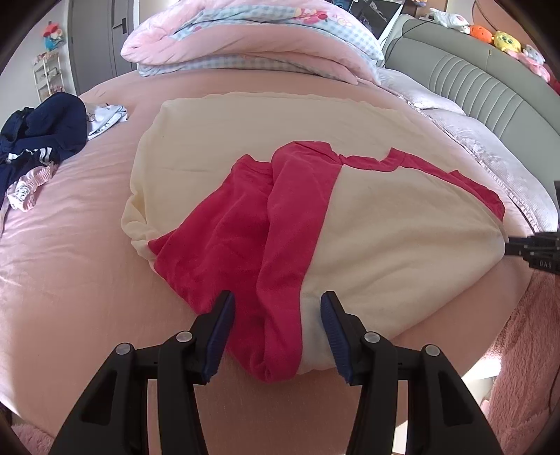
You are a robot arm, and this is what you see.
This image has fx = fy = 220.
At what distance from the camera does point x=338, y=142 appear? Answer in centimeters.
About 26.6 cm.
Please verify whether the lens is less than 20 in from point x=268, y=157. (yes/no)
Yes.
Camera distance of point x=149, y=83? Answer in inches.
About 18.4 in.
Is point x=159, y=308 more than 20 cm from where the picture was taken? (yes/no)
No.
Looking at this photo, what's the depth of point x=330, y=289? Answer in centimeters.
About 12.7 cm.
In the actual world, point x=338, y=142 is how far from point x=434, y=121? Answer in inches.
About 23.9 in.
